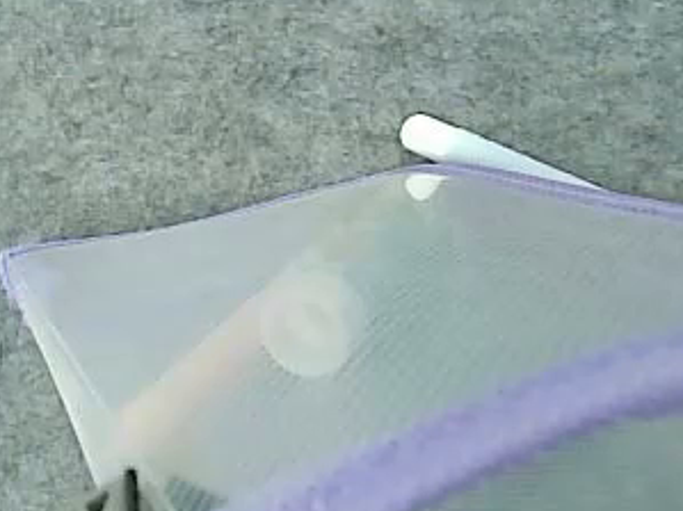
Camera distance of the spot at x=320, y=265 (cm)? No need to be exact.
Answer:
28
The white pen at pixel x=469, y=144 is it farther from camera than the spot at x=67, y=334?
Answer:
Yes.
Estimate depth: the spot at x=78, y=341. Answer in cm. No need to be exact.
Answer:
26
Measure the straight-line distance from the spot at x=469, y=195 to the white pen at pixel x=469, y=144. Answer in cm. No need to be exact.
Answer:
2
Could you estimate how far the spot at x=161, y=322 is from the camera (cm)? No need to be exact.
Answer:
26
